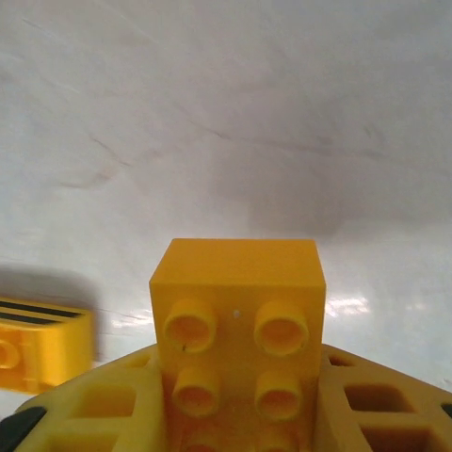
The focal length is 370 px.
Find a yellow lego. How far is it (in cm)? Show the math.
Location: (8, 344)
Endpoints: (10, 389), (23, 301)
Size in the image = √((23 - 10)² + (389 - 301)²) = 89 px
Real size ≈ 3.6 cm
Depth = focal length · real size / size in the image = 370 · 3.6 / 89 = 15.0 cm
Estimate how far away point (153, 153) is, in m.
0.140
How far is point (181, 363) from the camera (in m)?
0.069
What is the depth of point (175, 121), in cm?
13.6
